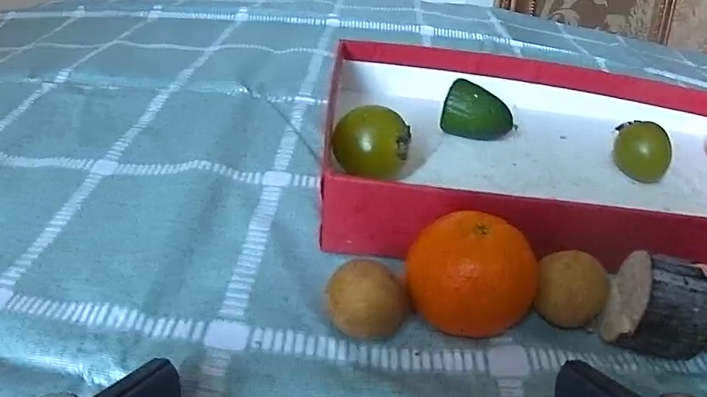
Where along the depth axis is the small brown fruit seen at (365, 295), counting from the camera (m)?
approximately 0.172m
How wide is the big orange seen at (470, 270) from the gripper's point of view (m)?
approximately 0.043m
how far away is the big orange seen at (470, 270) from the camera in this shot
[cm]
approximately 17.3cm
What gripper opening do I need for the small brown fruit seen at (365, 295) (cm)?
approximately 2.5cm
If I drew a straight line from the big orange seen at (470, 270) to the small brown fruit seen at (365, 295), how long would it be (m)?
approximately 0.033m
